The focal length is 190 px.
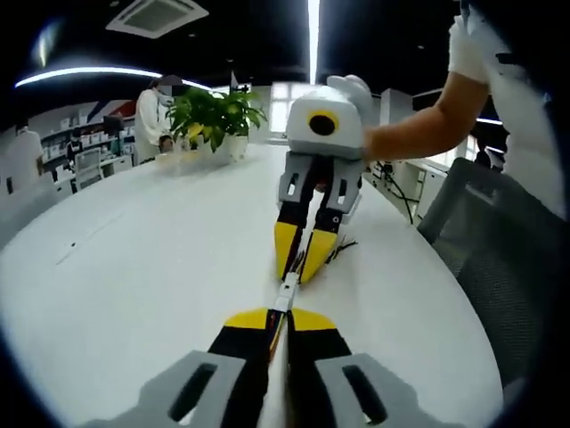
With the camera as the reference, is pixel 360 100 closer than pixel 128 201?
Yes

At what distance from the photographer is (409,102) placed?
3400 mm

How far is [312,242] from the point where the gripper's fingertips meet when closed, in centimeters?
5.5

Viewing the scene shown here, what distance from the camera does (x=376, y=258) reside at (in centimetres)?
21.5

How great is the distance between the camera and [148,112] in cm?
95.2

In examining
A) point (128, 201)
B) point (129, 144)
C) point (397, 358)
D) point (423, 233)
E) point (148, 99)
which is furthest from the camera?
point (129, 144)

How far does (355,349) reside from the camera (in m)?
0.109

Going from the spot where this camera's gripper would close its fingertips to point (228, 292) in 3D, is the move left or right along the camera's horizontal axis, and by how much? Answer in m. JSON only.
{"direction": "left", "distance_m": 0.047}

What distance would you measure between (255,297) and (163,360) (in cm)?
9.9

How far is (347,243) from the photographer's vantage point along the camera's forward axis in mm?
242

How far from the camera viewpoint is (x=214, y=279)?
17.0 centimetres

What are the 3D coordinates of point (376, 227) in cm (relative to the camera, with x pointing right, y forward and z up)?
(15.7, 29.1, -1.1)

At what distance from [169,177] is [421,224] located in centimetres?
69.1

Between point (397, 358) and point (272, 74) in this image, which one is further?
point (272, 74)

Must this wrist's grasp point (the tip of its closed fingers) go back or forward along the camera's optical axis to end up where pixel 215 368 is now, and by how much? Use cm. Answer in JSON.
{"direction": "back", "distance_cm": 7.8}

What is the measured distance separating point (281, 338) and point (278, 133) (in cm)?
555.3

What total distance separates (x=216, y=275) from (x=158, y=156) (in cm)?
63.8

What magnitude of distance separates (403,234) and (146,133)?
154.0 cm

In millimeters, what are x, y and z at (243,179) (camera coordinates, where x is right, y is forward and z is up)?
(-108, 500, 115)

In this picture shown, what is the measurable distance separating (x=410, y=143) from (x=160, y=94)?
1.718 m

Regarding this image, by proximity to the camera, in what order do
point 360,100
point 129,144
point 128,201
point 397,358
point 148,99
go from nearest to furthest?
point 397,358, point 360,100, point 128,201, point 148,99, point 129,144

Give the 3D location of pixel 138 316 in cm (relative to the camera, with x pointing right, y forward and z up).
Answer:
(-12.6, 11.2, -8.3)

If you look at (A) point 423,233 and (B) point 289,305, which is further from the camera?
(A) point 423,233

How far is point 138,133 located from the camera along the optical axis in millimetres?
979

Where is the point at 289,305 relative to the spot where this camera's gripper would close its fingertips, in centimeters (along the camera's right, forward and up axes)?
(0.8, 1.0, -1.4)

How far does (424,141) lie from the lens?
225mm

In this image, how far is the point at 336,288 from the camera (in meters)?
0.170
